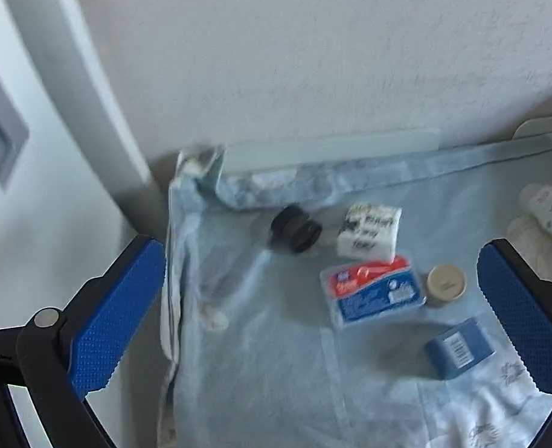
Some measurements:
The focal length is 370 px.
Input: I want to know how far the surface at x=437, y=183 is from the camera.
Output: The depth is 39.4 centimetres.
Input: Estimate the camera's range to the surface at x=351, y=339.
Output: 33.2 centimetres.
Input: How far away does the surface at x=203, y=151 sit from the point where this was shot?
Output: I'd say 37.6 centimetres.
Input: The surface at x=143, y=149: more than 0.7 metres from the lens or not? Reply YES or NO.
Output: NO
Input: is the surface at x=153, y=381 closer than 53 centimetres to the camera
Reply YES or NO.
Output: YES
